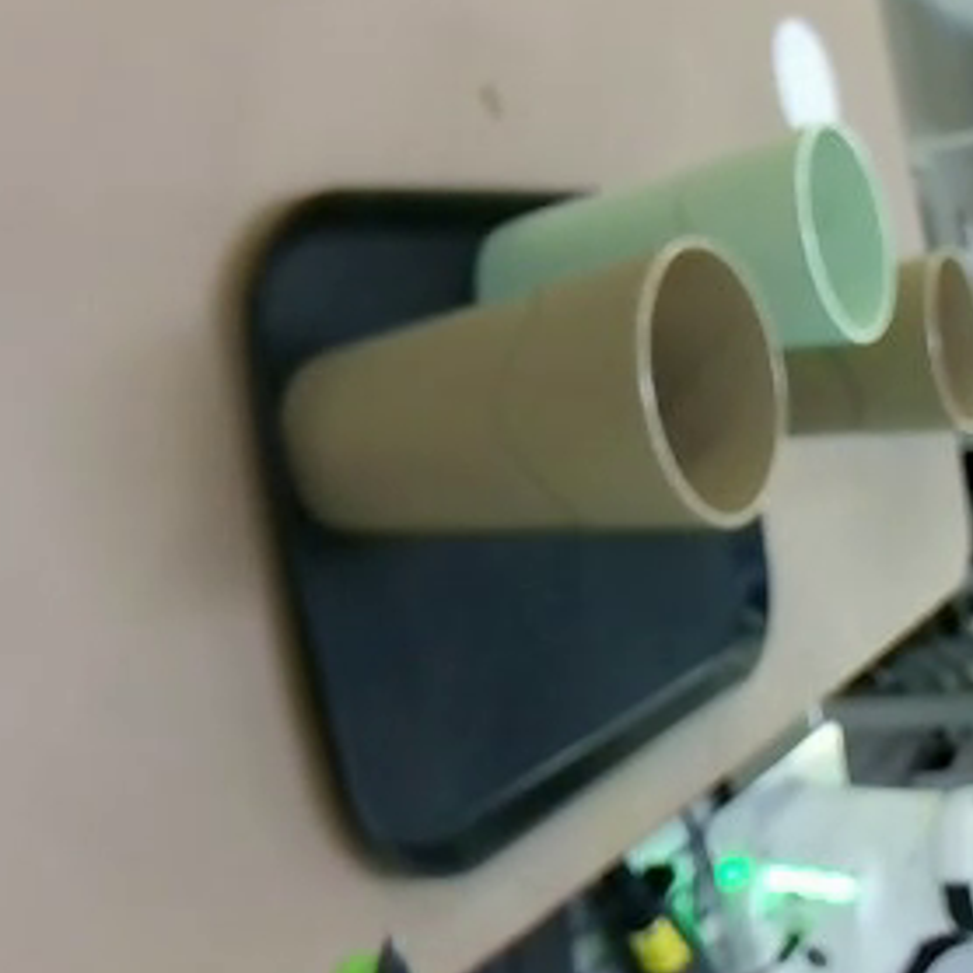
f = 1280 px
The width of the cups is 7 centimeters.
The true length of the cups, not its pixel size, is 17 centimeters.
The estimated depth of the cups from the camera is 36 centimeters.
